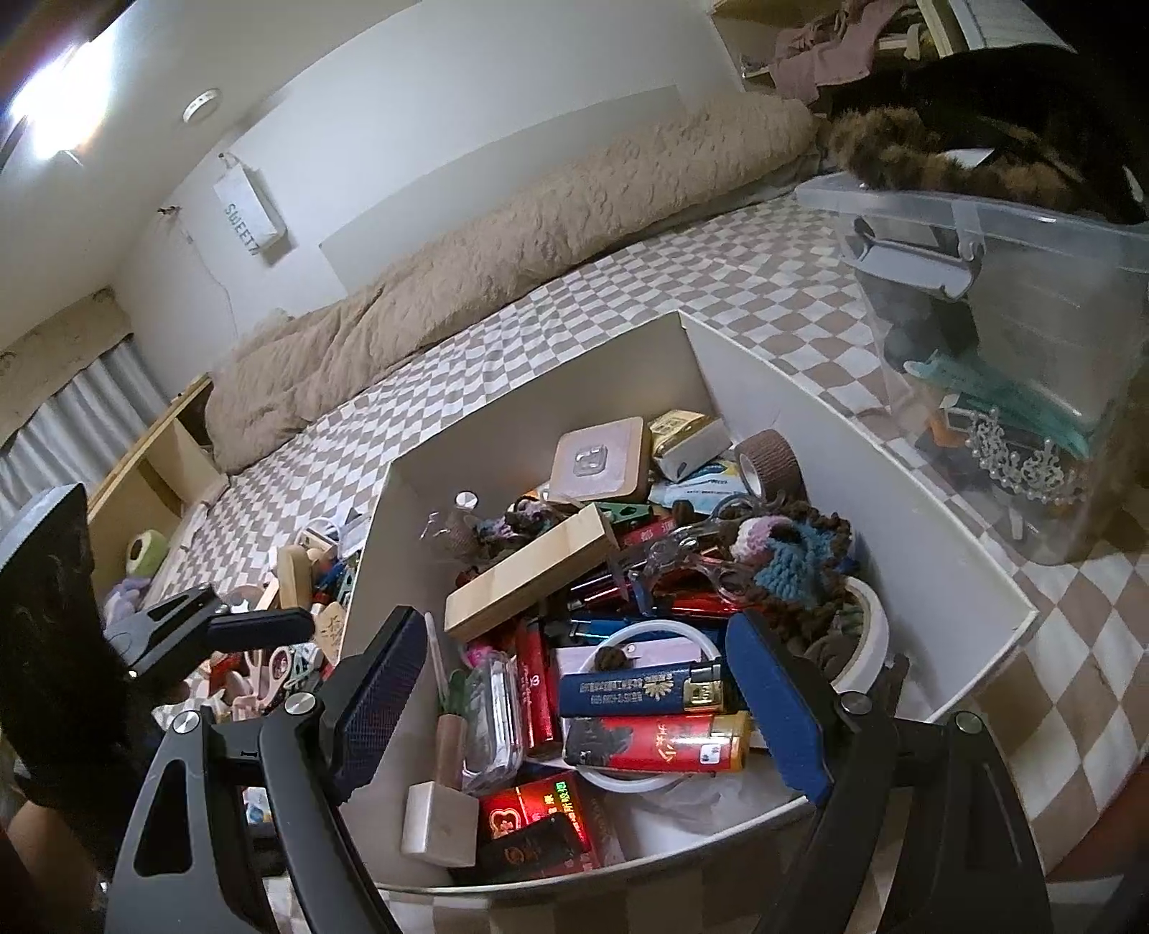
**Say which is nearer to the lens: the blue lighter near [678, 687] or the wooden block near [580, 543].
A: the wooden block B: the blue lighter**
B

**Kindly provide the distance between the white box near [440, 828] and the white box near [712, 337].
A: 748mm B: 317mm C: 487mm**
B

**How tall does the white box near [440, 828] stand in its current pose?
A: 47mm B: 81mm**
B

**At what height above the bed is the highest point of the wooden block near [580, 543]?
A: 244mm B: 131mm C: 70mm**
C

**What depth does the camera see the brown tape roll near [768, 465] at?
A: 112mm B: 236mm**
B

